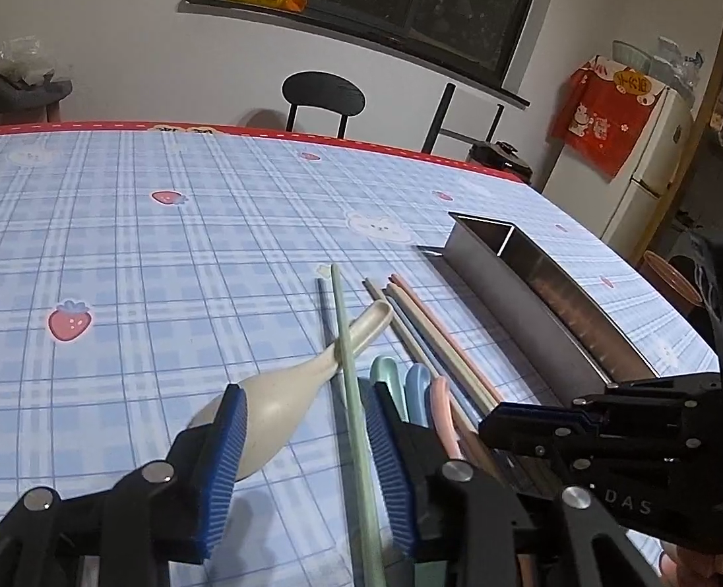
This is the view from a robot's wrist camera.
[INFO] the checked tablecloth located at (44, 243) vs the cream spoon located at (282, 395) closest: the cream spoon
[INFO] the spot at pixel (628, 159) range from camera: 61 in
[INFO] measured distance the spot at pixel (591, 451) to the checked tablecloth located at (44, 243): 13 in
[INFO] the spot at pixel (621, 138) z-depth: 61 in
